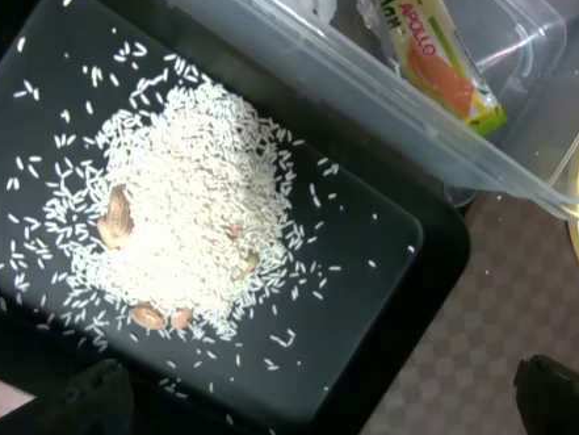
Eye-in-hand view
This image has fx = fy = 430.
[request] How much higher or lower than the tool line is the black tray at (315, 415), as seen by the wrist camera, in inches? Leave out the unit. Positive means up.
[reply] -6
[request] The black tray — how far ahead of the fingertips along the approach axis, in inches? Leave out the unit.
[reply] 5
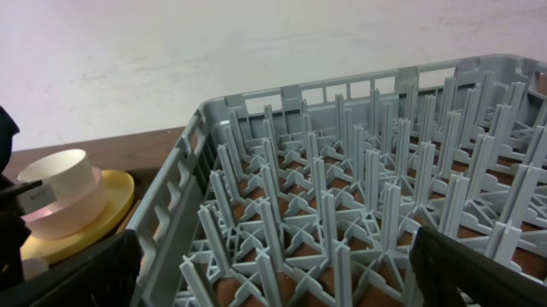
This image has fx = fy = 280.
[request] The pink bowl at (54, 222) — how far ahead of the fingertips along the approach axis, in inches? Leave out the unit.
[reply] 8
